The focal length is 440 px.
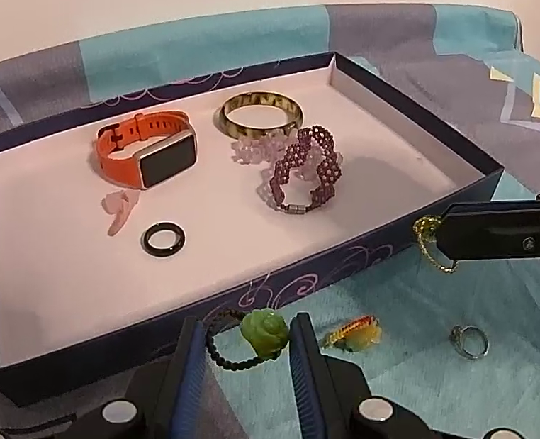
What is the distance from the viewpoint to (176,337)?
17.5 cm

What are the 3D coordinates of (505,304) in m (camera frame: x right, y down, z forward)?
(0.128, 0.046, 0.209)

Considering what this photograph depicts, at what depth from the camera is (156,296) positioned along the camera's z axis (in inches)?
7.97

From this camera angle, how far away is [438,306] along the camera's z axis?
20.8cm

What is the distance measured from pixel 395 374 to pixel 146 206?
0.537ft

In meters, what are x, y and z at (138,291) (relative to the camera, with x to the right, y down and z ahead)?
(-0.064, 0.035, 0.204)

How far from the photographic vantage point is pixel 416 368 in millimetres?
183

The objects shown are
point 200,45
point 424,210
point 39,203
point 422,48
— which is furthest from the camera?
point 422,48

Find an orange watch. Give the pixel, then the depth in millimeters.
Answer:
(147, 151), 245 millimeters

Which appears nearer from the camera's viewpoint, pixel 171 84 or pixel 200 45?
pixel 171 84

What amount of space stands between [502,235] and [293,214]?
0.413 ft

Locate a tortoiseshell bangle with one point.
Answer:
[260, 114]

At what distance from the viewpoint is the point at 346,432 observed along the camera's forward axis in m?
0.076

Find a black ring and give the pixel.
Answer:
(164, 238)

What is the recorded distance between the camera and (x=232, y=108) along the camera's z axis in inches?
12.98

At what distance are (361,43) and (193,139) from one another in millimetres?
287

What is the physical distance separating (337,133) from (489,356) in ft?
0.625

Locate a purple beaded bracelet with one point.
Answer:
[305,178]

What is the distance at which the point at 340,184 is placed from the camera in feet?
0.892

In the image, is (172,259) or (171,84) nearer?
(172,259)

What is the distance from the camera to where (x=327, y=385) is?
3.47 inches

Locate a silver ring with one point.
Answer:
(469, 342)

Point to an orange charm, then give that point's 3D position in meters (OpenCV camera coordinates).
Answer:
(356, 332), at (0.038, 0.049, 0.183)
